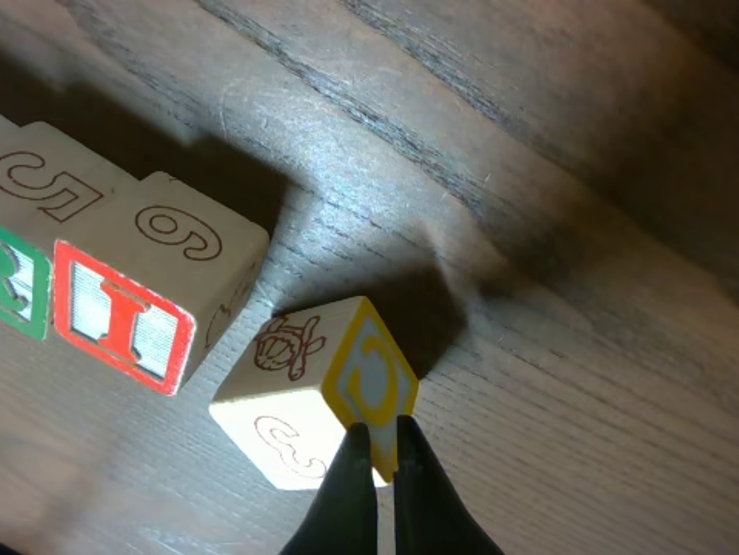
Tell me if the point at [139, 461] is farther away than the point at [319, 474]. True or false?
true

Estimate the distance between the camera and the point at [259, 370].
4.1 inches

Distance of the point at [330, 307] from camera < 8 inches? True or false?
true

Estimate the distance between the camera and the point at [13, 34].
4.0 inches

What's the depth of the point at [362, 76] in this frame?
3.4 inches

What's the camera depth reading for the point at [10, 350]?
7.1 inches

